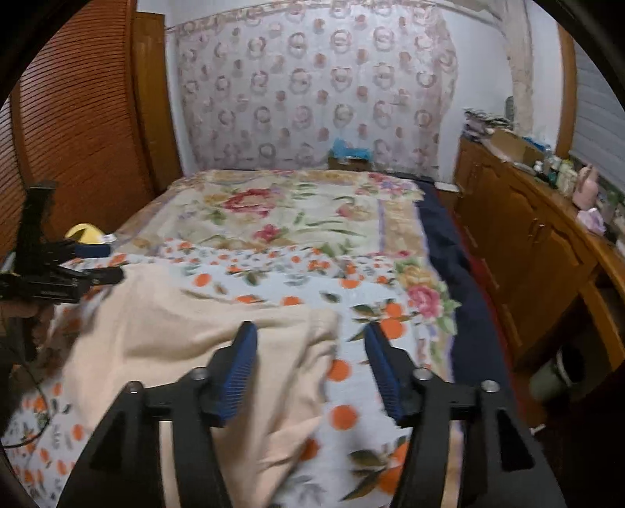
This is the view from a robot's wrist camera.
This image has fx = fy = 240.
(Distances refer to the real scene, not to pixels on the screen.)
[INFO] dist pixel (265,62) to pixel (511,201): 190 cm
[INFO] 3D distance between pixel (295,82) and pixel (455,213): 158 cm
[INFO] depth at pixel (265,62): 139 cm
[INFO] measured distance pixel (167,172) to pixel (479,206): 198 cm
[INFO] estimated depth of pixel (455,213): 165 cm
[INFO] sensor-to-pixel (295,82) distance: 149 cm
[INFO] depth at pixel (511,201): 97 cm
